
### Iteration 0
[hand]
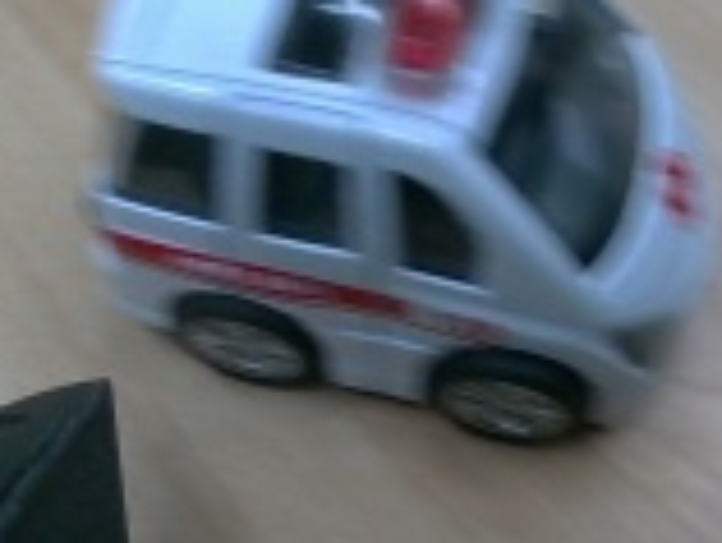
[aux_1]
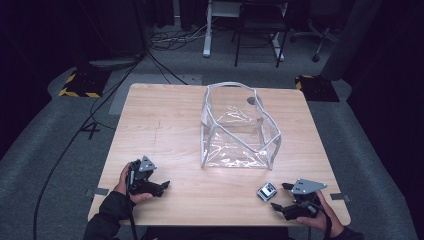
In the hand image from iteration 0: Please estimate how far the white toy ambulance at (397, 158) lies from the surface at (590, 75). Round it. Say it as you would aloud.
One inch.


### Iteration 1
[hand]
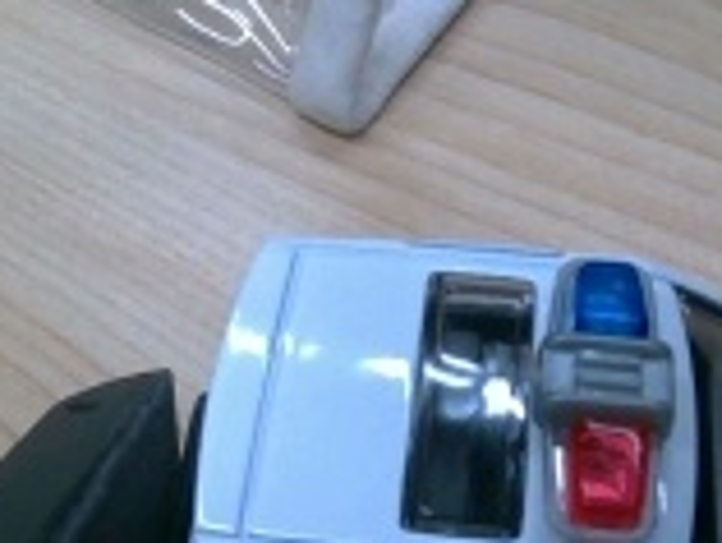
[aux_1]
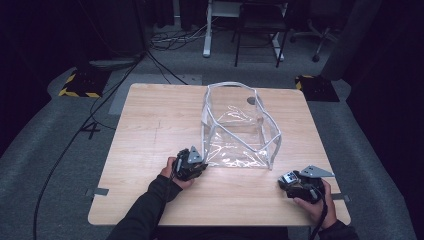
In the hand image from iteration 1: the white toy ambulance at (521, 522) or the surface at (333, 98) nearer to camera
The white toy ambulance at (521, 522).

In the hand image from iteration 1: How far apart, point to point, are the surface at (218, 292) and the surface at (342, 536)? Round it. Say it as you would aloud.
Two inches.

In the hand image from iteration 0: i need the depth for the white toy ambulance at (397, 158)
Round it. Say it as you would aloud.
Three inches.

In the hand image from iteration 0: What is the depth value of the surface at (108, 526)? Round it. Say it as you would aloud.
Three inches.

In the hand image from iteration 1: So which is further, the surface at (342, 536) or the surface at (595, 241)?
The surface at (595, 241).

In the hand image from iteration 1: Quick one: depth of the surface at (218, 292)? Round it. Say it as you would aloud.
Five inches.

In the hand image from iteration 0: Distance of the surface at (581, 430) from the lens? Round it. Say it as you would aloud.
Four inches.

